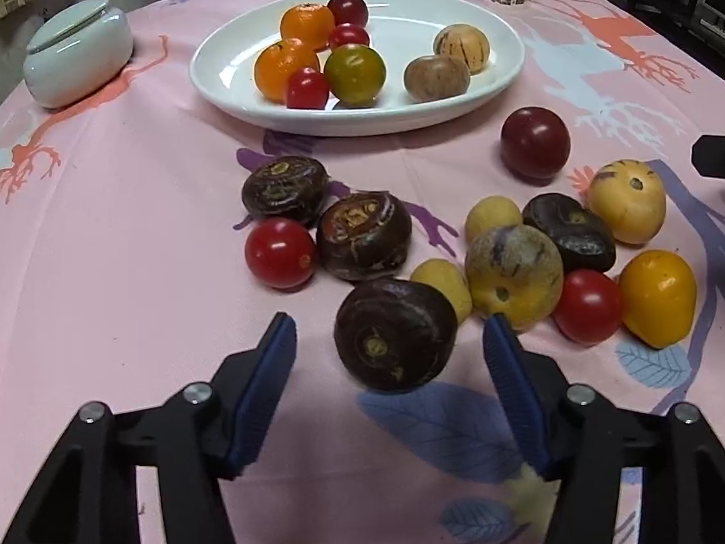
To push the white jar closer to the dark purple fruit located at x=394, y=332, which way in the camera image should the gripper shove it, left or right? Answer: right
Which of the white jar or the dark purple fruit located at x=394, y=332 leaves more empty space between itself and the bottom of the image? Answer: the white jar
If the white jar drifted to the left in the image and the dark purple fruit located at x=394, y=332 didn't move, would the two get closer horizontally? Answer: no
